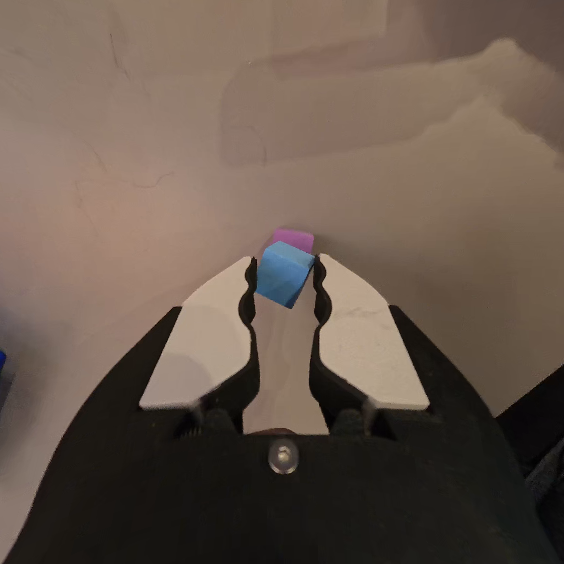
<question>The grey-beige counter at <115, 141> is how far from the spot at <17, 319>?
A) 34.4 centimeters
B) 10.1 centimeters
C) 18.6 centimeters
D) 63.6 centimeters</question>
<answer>C)</answer>
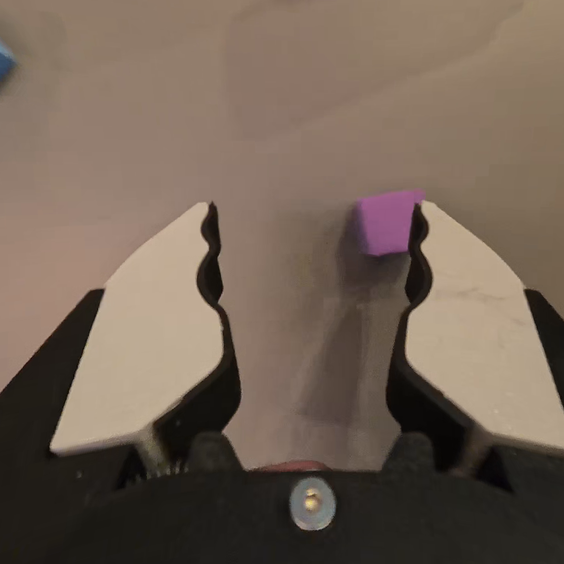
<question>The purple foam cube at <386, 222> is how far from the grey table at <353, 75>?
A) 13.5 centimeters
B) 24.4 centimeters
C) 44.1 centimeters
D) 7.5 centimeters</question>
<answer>D)</answer>
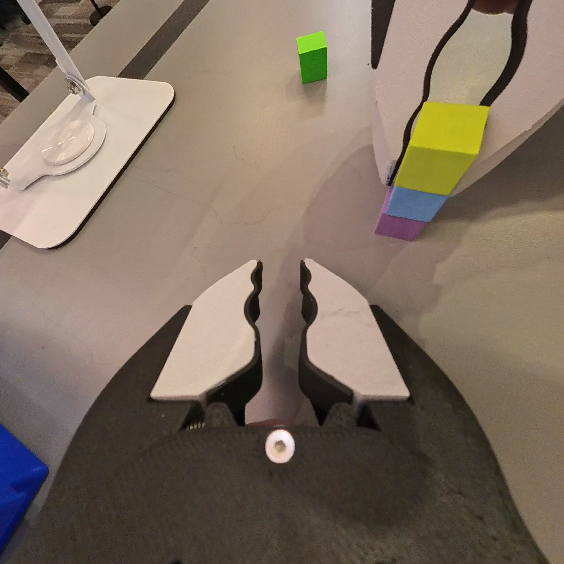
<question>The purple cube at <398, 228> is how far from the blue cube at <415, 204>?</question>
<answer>2.8 centimeters.</answer>
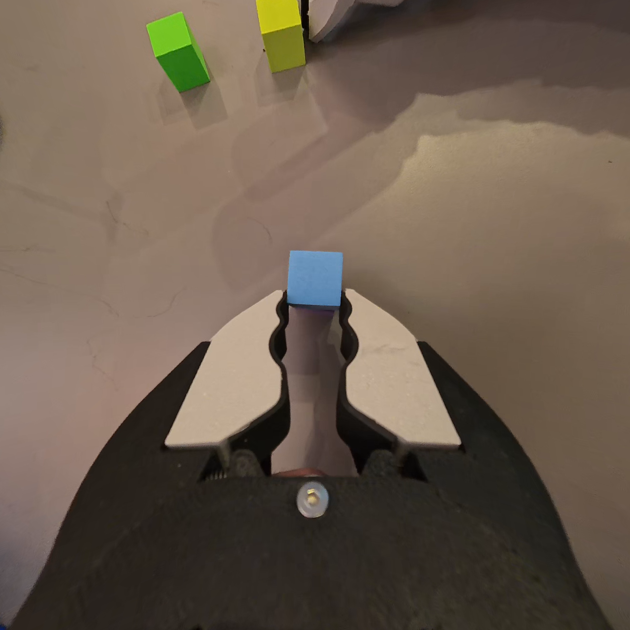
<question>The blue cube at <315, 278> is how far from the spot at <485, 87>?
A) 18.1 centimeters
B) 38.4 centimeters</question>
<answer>A)</answer>
